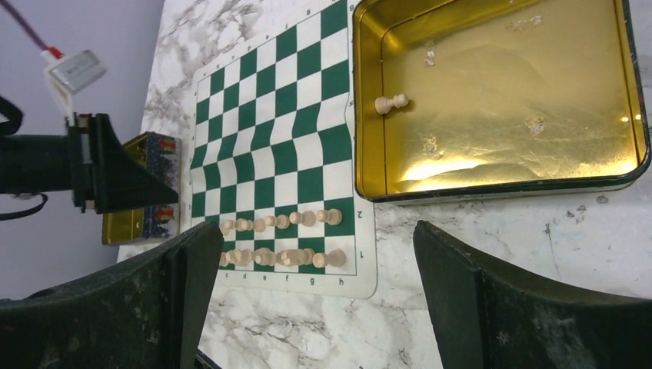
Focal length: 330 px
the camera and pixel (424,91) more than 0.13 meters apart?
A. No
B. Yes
B. Yes
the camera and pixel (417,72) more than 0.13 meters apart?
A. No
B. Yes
B. Yes
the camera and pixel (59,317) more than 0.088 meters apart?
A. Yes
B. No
B. No
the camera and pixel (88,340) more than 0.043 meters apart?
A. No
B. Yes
B. Yes
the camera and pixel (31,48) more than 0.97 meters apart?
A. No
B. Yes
A. No
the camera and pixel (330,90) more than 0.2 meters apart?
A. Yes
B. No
A. Yes
